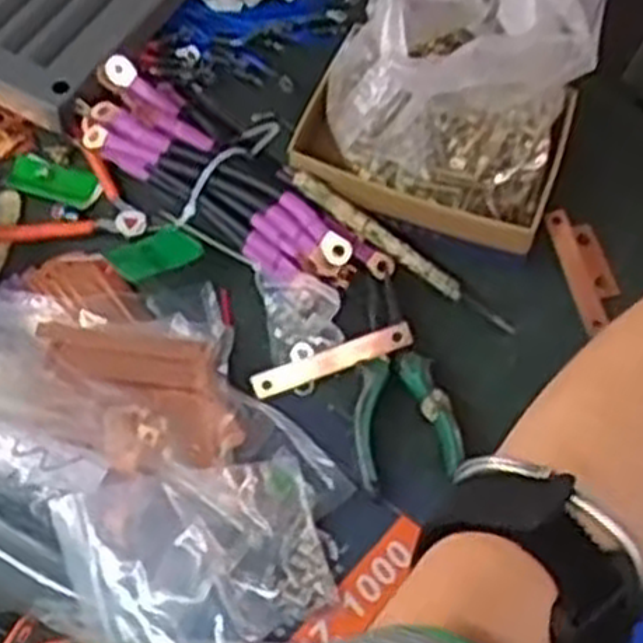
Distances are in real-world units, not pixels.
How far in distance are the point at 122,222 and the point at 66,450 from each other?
0.669 ft

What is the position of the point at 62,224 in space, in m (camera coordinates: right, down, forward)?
(-0.170, -0.063, 0.711)

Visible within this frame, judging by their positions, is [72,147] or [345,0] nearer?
[72,147]

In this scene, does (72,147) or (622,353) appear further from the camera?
(72,147)

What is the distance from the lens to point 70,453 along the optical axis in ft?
1.85

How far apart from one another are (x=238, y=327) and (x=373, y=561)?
17.7 cm

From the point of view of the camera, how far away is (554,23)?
66.4 centimetres

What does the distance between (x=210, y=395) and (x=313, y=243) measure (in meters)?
0.12

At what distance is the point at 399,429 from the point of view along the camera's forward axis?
64.7 cm

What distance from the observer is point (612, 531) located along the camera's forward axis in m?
0.29

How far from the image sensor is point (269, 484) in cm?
62.3

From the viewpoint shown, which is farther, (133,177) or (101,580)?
(133,177)

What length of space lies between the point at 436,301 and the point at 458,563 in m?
0.44

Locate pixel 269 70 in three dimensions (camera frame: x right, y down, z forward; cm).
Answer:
(-3.7, -18.0, 78.6)

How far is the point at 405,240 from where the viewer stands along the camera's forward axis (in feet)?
2.39

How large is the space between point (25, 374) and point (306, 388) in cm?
16.6

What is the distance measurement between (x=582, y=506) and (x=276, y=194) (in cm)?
43.2

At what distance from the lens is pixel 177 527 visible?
575 millimetres

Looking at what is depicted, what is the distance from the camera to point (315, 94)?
749 millimetres

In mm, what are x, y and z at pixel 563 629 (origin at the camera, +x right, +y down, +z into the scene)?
(64, 81, 276)

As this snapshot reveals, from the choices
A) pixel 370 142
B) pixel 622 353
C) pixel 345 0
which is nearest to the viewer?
pixel 622 353

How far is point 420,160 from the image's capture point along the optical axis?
27.17 inches

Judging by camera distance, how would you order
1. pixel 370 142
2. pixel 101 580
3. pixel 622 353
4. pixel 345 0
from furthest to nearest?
pixel 345 0 > pixel 370 142 > pixel 101 580 > pixel 622 353
